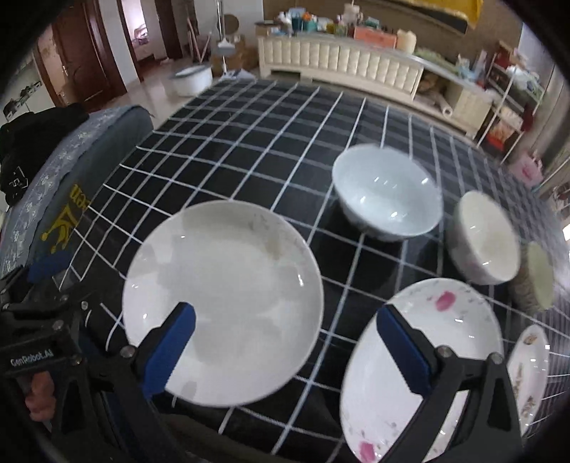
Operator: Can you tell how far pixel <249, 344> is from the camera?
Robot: 15.4 cm, roughly.
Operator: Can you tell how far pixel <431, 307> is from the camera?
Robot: 16.4 cm, roughly.
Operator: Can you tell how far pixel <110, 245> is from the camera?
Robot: 21.3 cm, roughly.
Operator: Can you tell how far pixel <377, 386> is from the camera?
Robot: 14.0 cm, roughly.
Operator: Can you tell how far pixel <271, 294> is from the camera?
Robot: 17.3 cm, roughly.
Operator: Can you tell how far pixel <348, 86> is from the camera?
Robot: 120.8 cm, roughly.
